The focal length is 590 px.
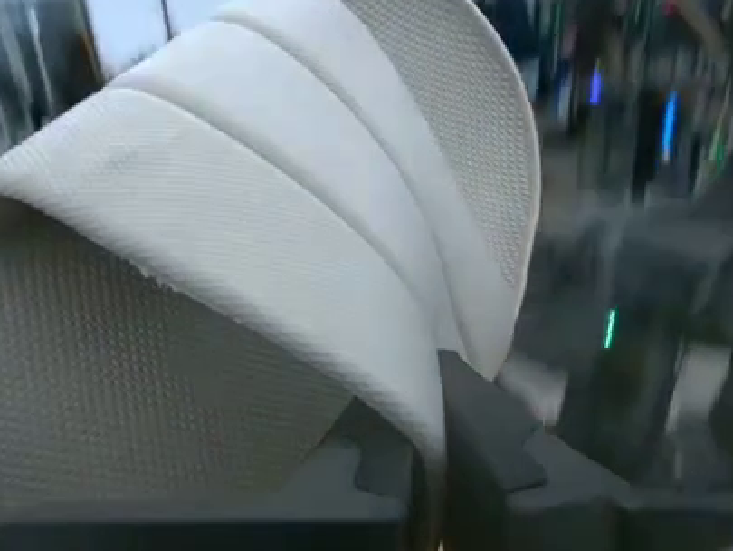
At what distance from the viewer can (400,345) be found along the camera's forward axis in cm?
9.0

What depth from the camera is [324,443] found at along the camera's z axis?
2.75 inches

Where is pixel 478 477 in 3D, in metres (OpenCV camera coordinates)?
(0.013, 0.024, 0.070)

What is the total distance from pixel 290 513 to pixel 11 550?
17 millimetres

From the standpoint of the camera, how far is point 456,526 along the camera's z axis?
0.080 metres

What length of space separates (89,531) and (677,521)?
35mm

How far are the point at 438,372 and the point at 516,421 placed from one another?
20 mm

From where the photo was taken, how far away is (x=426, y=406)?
8.1 cm

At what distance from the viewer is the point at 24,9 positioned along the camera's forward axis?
3.233 meters

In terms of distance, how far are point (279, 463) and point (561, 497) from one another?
0.078m

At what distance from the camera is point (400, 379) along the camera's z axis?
0.275ft

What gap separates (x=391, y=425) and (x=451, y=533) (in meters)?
0.020

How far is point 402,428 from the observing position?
7.5 centimetres

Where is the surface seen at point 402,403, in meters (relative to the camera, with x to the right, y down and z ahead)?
(0.005, 0.017, 0.080)

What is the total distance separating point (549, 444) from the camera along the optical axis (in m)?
0.070

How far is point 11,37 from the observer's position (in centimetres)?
324.9

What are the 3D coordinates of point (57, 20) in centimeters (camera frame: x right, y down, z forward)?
(-176.1, -144.7, 328.2)

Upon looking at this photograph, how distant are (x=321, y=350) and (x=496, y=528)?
0.031 metres
